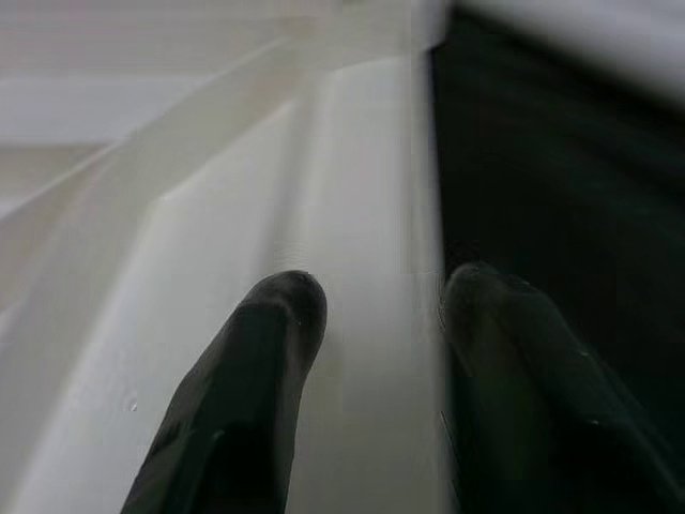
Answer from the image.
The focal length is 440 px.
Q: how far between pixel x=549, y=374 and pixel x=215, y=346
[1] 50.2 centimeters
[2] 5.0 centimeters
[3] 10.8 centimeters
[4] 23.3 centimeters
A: 2
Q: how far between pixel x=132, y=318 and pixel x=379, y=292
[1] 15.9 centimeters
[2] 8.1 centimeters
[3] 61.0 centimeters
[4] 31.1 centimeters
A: 2
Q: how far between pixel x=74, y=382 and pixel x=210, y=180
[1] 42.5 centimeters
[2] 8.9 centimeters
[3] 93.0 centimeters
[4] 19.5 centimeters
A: 2
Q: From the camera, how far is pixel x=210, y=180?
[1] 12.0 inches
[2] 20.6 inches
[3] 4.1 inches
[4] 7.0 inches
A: 4
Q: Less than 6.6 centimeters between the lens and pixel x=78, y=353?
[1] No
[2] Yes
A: 1
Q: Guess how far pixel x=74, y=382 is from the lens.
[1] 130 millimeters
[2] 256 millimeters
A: 1
